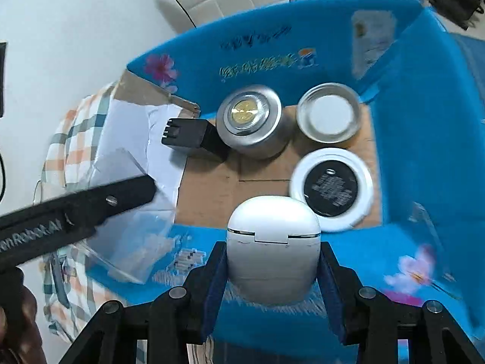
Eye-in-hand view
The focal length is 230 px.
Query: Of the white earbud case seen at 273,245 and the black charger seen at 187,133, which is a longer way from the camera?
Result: The black charger
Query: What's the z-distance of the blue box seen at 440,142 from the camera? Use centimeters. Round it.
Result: ~13 cm
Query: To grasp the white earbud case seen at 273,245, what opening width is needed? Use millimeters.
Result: ~42 mm
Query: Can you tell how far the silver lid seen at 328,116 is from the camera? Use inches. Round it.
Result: ~8 in
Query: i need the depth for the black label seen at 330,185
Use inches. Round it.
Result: ~8 in
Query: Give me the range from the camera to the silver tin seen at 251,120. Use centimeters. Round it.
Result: ~20 cm
